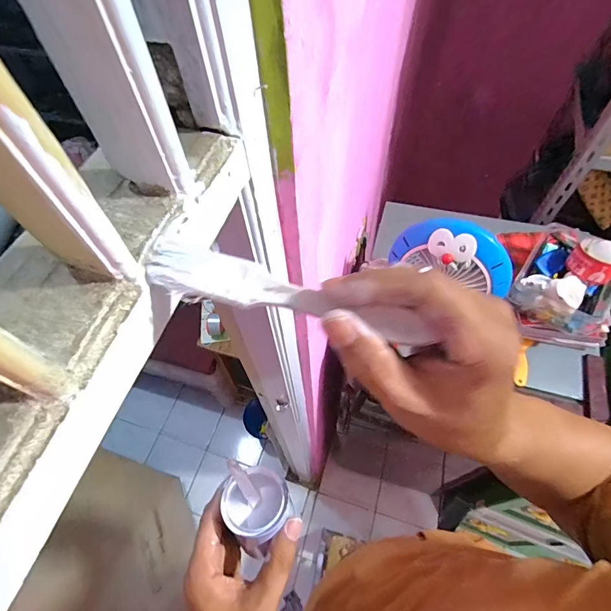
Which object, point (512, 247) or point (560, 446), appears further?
point (512, 247)

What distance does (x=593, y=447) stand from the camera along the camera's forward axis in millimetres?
307

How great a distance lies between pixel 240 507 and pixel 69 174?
0.936 ft

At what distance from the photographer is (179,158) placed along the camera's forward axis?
224 mm

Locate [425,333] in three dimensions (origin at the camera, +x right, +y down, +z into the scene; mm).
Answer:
(54, 13, 173)

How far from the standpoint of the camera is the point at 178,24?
219 mm

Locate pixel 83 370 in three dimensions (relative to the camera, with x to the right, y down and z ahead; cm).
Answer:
(-11.2, 3.2, 18.6)

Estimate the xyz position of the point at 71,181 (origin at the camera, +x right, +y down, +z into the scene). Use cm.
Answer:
(-9.6, -5.1, 15.4)

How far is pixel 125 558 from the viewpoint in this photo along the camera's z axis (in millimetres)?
1215

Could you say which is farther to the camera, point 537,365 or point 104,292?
point 537,365

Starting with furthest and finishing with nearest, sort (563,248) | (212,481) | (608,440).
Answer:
(212,481) > (563,248) > (608,440)

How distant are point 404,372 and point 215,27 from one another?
0.221 metres

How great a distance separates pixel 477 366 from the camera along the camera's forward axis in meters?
0.169

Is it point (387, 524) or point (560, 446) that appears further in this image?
point (387, 524)

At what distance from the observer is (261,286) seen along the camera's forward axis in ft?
0.647

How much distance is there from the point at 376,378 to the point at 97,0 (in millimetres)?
196

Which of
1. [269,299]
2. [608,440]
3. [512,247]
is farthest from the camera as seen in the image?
[512,247]

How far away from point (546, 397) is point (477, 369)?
78.0 cm

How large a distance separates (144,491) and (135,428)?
836 mm

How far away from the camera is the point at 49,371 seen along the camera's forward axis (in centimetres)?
16.4

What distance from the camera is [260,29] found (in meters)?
0.259

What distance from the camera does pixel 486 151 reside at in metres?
1.795

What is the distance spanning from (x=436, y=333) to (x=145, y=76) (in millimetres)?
184
